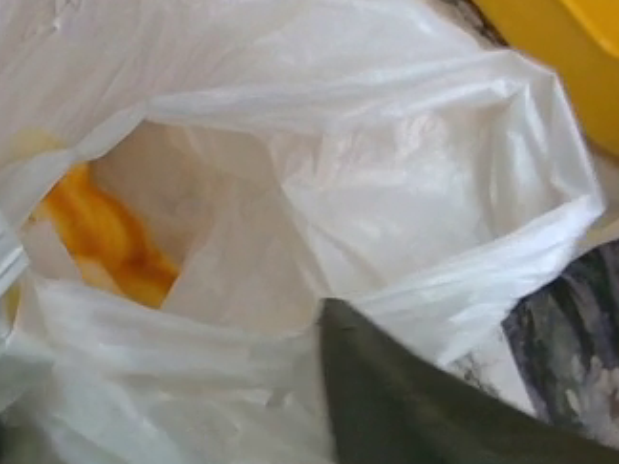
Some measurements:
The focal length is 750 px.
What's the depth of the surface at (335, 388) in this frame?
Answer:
13.6cm.
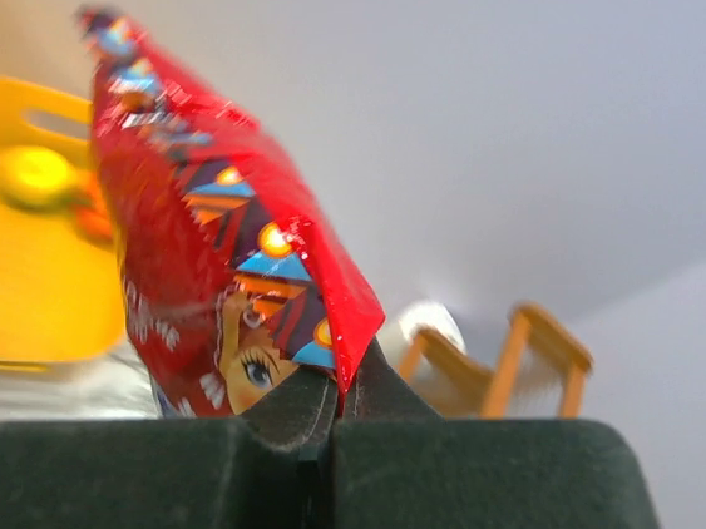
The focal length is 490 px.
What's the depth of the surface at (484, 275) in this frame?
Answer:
66.6cm.
